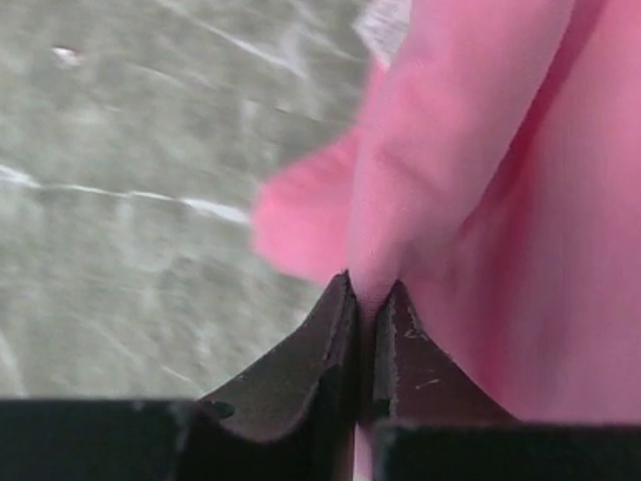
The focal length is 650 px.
Query: Is the spot at pixel x=363, y=32 more than 0.3 meters from where the picture was taken?
Result: No
Query: Which is farther from the spot the photo was taken from, the spot at pixel x=353, y=370 or the spot at pixel x=442, y=143?
Result: The spot at pixel x=442, y=143
Query: Which is closer to the camera if you compare the spot at pixel x=422, y=415 and the spot at pixel x=565, y=188?
Result: The spot at pixel x=422, y=415
Query: Which of the spot at pixel x=318, y=217 and the spot at pixel x=570, y=238 is at the front, depth-wise?
Result: The spot at pixel x=570, y=238
Query: Measure how far the spot at pixel x=353, y=370 and the spot at pixel x=570, y=238 are from each other.
Result: 0.099 meters
Query: If you measured straight from the spot at pixel x=565, y=188 to the spot at pixel x=318, y=217 with a ruler, what would you get?
Result: 0.074 meters
